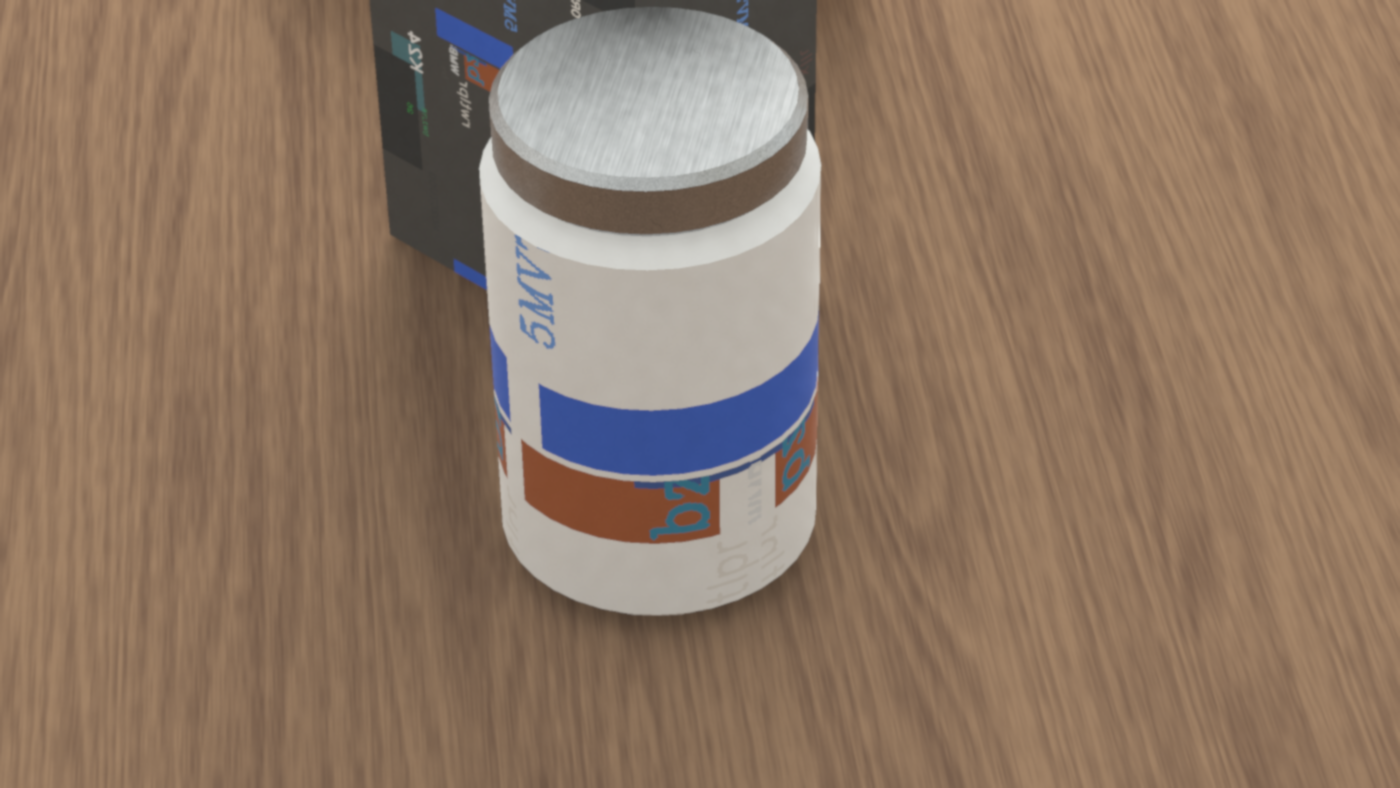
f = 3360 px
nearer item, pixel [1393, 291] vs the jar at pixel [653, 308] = the jar at pixel [653, 308]
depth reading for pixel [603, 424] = 72 centimeters
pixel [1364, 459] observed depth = 80 centimeters
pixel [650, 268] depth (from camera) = 69 centimeters
